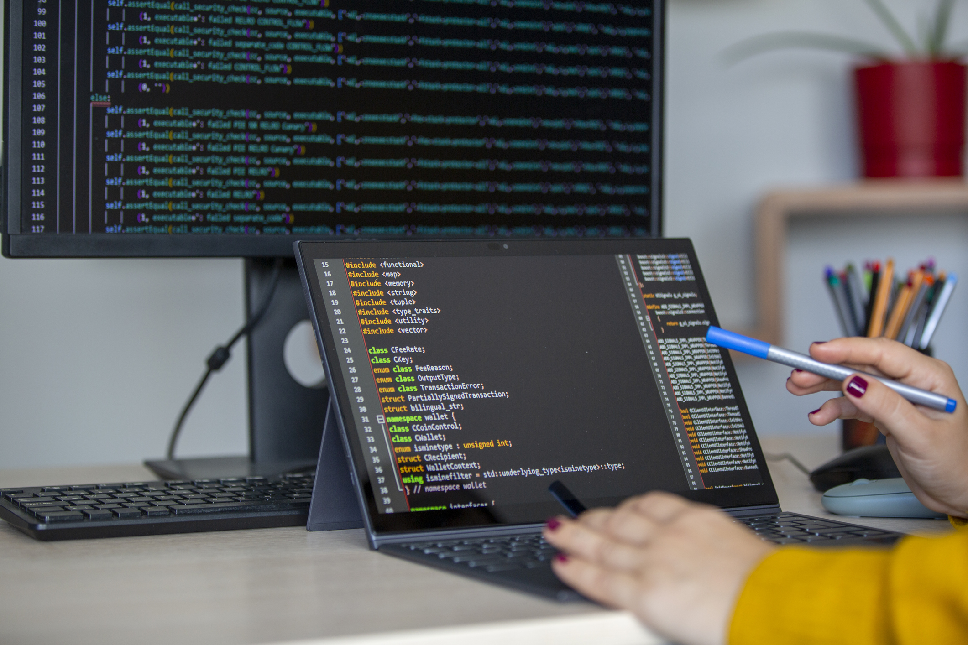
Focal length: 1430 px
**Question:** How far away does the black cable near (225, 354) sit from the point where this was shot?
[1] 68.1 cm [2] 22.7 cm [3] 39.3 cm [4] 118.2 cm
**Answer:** [4]

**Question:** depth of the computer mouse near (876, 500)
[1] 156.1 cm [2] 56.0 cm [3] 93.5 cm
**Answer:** [3]

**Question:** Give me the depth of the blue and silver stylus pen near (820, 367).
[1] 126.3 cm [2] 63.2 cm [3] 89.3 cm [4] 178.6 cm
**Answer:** [3]

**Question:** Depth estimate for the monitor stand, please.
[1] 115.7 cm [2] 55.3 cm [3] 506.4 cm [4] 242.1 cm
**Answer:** [1]

